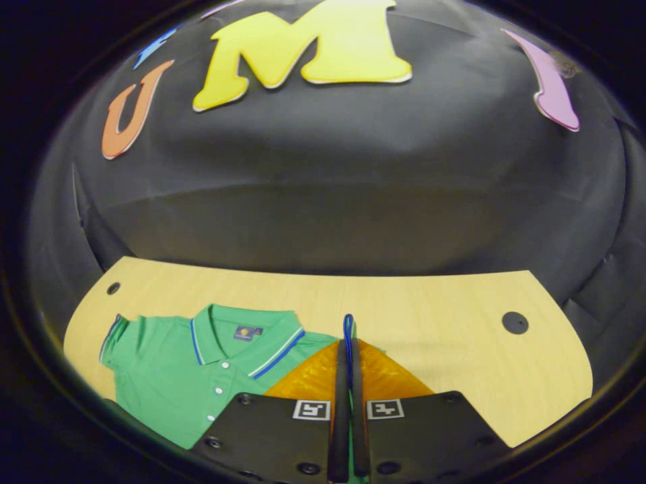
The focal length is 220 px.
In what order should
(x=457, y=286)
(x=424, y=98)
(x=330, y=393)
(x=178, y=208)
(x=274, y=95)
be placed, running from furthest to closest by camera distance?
(x=178, y=208), (x=457, y=286), (x=274, y=95), (x=424, y=98), (x=330, y=393)

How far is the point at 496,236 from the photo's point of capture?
0.981ft

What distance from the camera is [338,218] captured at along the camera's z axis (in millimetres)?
328

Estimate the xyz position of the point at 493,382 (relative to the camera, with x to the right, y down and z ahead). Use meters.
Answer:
(0.204, 0.200, 0.144)

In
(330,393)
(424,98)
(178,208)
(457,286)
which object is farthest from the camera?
(178,208)

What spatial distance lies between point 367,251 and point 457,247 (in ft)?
0.534

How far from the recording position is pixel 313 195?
1.027 feet

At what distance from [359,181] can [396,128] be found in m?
0.102

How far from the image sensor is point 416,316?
0.915ft

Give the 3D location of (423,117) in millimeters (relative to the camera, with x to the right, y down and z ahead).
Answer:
(129, -192, 222)

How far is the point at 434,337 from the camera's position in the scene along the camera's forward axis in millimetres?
239

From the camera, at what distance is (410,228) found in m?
0.320

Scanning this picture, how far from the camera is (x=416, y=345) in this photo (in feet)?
0.767

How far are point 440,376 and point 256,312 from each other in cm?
27.3

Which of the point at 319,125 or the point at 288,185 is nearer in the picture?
the point at 319,125

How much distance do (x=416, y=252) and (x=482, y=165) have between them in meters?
0.201

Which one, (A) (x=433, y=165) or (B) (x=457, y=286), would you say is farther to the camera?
(B) (x=457, y=286)

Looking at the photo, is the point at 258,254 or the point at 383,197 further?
the point at 258,254

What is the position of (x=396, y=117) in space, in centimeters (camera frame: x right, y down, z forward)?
(9.1, -19.0, 23.1)

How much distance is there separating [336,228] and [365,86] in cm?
25.1

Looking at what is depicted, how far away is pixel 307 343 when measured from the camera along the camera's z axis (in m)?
0.253

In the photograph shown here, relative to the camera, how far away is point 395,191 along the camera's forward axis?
0.289 meters

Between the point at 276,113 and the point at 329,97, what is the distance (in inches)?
3.12
